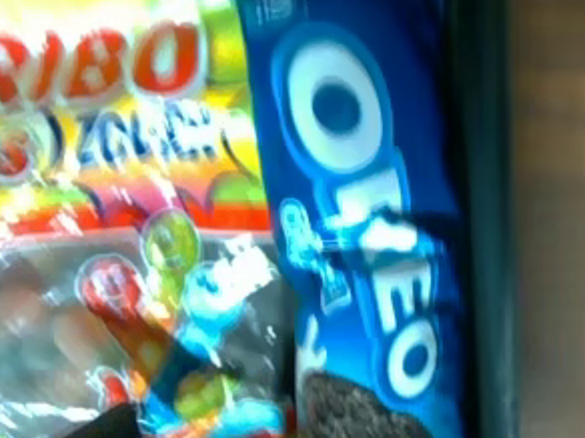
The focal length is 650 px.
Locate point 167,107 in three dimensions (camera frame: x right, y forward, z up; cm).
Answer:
(-3.1, 17.7, 2.9)

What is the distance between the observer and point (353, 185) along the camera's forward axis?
148mm

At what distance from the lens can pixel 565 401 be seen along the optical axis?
0.20 meters

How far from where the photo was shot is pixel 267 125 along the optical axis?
0.15 meters

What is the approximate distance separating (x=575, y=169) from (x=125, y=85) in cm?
12.6

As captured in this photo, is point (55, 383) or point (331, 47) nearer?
point (331, 47)

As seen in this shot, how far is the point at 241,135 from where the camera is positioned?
17.6 centimetres

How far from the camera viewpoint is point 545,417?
0.652 feet

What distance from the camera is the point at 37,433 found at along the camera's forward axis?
19.9 cm

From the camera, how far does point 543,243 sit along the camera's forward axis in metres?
0.18

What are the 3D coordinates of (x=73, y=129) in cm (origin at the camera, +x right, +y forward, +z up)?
(-5.6, 18.1, 2.4)

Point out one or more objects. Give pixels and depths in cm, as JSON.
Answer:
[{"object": "Oreo packet", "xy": [357, 319], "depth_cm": 15.2}, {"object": "bag", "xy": [5, 219], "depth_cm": 18.7}]

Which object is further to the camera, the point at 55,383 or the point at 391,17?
the point at 55,383

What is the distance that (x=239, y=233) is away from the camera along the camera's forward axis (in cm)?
18.2

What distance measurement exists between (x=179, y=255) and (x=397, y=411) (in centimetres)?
7.4

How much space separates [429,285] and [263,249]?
0.05m

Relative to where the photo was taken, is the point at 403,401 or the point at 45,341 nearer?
the point at 403,401

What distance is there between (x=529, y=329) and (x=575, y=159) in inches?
2.14
